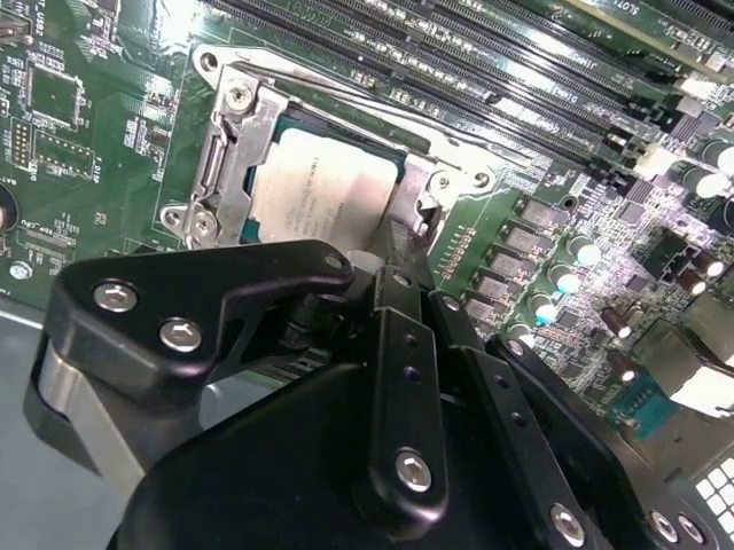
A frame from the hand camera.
The z-distance from the camera to point (138, 238) is 171 mm.
Point (645, 117) and the cpu near (315, 189) are 103 mm apart.
The camera is separated from the cpu near (315, 189) by 151 mm.
Measured from the camera, point (524, 509) is 68 mm away.
Going straight from point (330, 319) to point (524, 509) covers 60 mm.
Point (603, 70) and point (631, 23) are 14 mm apart.
